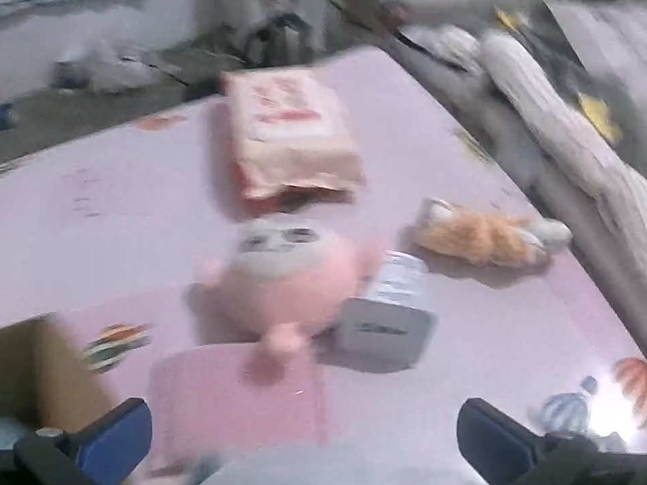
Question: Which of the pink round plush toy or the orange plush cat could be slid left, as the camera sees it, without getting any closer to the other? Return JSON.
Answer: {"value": "the pink round plush toy"}

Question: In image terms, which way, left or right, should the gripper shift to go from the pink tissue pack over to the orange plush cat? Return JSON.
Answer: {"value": "right"}

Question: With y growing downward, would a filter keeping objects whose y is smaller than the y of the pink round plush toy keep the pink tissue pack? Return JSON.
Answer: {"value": "yes"}

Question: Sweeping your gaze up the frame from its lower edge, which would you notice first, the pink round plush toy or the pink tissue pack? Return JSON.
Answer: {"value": "the pink round plush toy"}

